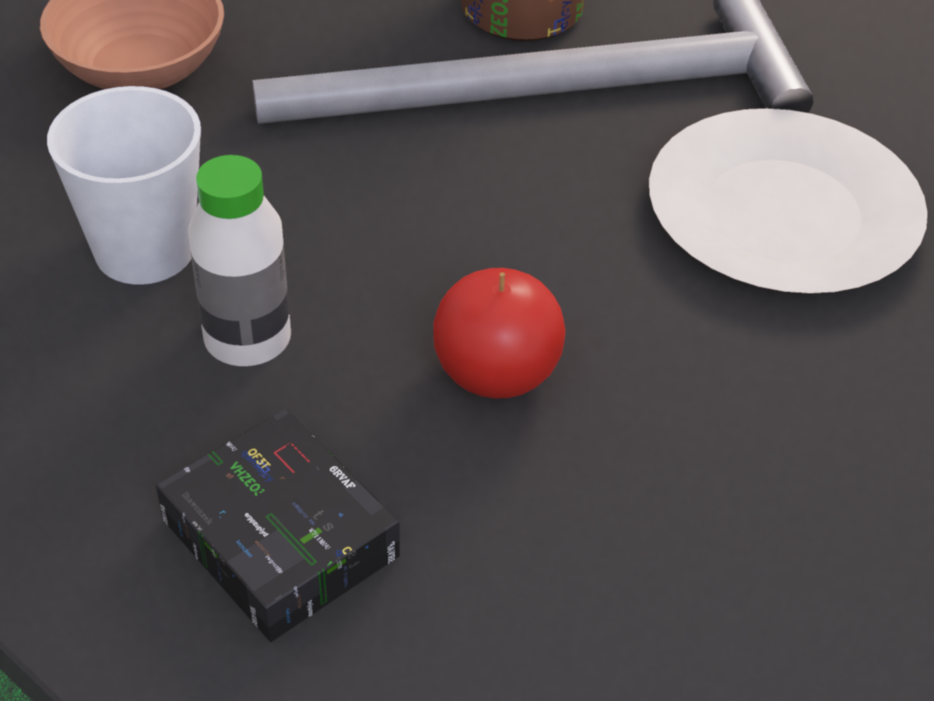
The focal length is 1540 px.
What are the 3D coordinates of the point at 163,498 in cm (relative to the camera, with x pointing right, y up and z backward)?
(-13.5, -6.6, -68.6)

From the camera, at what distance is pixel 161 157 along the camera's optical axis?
32.09 inches

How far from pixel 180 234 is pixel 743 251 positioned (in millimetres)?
299

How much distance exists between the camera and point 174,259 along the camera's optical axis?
2.642 feet

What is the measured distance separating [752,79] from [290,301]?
0.321 metres

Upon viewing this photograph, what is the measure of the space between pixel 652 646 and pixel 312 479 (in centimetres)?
16.6

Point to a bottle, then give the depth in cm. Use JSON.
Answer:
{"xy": [238, 264], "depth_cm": 72.1}

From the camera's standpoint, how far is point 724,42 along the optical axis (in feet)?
3.036

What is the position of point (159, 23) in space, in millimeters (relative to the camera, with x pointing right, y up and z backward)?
(-190, 202, -952)

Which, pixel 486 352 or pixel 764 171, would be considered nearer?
pixel 486 352

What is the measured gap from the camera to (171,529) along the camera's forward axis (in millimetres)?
700

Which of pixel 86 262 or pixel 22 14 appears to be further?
pixel 22 14

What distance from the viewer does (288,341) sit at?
0.783 meters

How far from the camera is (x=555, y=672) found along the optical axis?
0.656 m

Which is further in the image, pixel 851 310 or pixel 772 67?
pixel 772 67

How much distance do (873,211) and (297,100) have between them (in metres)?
0.331

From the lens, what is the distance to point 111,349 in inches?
30.60

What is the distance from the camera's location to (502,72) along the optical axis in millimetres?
904

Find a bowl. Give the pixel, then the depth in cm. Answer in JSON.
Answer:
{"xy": [131, 39], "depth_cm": 94.8}
